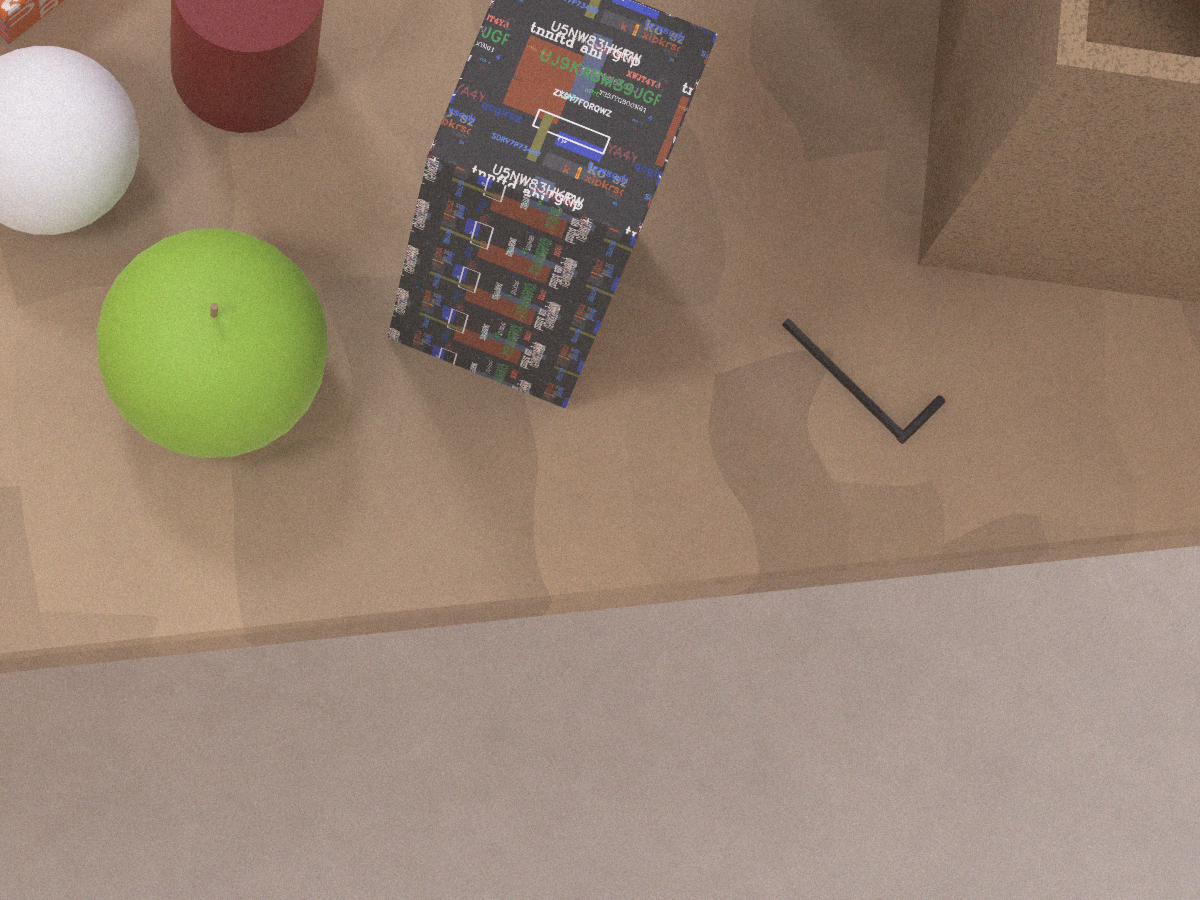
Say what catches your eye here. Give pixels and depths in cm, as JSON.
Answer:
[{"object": "hex key", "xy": [860, 394], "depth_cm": 134.8}]

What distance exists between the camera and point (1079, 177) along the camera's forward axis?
1254 millimetres

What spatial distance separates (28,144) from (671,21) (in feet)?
0.823

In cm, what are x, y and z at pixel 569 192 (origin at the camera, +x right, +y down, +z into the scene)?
(-0.9, -7.9, 113.6)

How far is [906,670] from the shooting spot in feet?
7.413

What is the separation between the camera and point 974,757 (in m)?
2.251

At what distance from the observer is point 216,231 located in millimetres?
1279

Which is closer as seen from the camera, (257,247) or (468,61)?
(468,61)

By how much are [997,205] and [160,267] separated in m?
0.292

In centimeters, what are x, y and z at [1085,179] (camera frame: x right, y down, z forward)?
(16.6, -9.2, 125.5)

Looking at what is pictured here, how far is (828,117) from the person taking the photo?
1.376 metres

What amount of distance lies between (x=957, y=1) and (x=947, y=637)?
0.959 metres

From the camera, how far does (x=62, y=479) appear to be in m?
1.310

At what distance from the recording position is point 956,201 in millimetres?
1301

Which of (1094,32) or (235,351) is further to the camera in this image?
(1094,32)

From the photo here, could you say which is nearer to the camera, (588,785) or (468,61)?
(468,61)

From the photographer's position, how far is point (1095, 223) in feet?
4.261

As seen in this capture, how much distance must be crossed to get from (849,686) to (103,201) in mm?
1040
